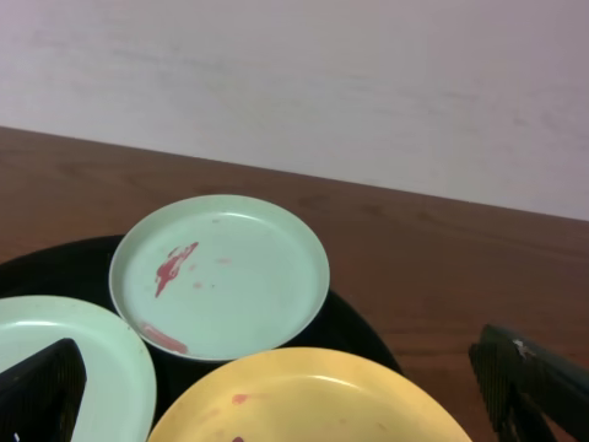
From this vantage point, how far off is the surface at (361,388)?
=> 27.1 centimetres
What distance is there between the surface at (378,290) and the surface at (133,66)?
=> 44.9 centimetres
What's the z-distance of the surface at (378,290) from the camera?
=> 39.7 centimetres
